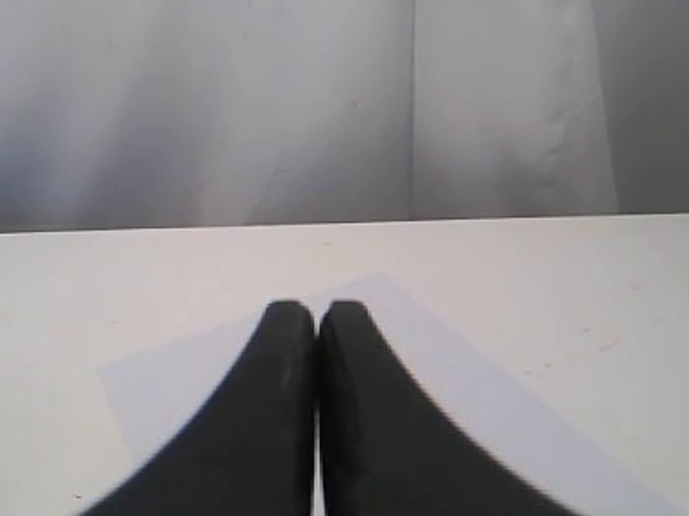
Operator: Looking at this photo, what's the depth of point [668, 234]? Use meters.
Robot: 0.644 meters
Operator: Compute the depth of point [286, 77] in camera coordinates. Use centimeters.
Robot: 75.6 centimeters
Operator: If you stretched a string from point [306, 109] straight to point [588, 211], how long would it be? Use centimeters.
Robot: 26.4 centimeters
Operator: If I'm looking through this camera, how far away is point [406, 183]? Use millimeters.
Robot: 780 millimeters
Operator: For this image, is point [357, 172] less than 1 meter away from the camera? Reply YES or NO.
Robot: YES
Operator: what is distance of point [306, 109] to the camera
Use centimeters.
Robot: 76.5 centimeters
